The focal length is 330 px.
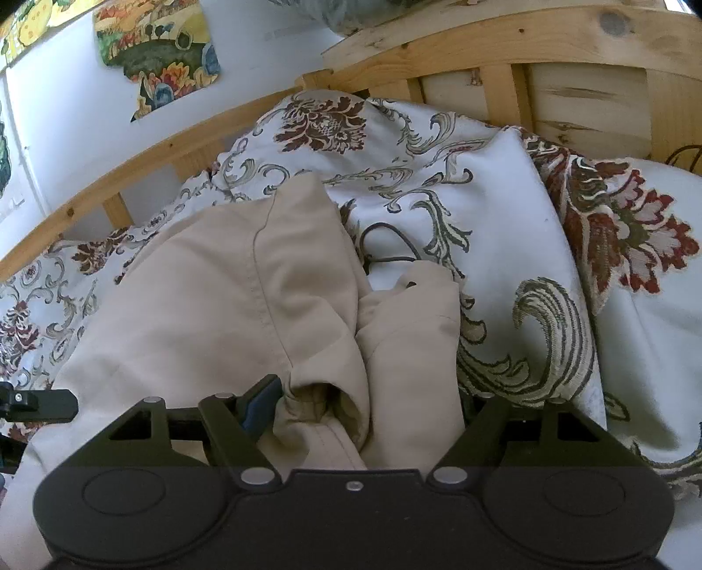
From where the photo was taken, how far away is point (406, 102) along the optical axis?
40.7 cm

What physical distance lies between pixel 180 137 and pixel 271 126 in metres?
0.25

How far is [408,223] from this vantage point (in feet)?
0.68

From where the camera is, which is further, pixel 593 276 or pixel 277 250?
pixel 277 250

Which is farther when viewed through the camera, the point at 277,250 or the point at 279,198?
the point at 279,198

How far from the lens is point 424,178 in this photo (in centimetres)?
27.5

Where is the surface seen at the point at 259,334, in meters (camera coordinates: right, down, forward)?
(-0.045, 0.015, 0.150)

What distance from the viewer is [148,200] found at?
0.60 meters

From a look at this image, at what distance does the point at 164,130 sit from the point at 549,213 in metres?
0.79

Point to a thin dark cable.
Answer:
[386,246]

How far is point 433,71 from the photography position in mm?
339

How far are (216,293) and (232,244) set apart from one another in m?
0.03

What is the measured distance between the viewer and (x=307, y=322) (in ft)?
0.50

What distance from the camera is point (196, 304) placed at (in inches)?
5.82

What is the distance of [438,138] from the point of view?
1.108ft

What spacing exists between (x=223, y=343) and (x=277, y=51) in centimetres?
79.2

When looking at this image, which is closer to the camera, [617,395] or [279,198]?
[617,395]

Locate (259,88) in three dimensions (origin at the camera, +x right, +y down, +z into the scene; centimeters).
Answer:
(-23.1, -51.1, 63.8)
